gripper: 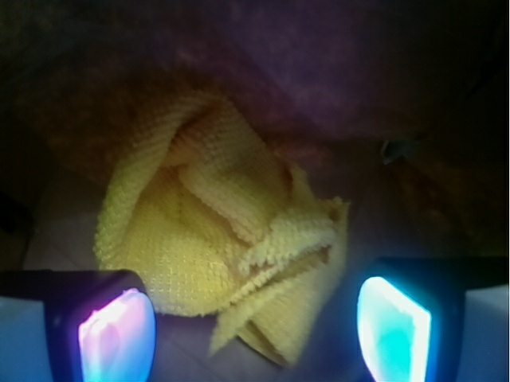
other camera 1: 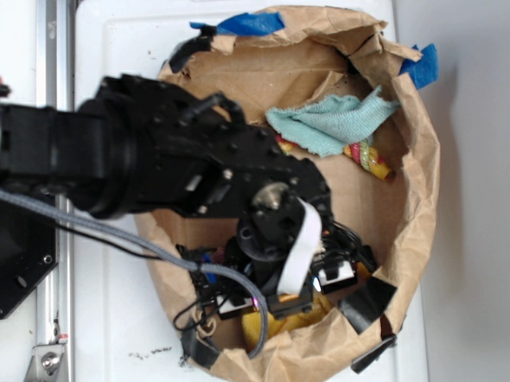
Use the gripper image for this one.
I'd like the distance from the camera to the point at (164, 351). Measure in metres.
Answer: about 0.087m
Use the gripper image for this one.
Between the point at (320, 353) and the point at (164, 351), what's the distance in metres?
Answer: about 0.055m
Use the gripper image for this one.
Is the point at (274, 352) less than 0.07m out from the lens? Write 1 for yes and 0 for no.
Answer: 0
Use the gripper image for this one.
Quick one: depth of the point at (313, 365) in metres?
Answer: about 0.089m
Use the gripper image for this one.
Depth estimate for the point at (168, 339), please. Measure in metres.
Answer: about 0.089m
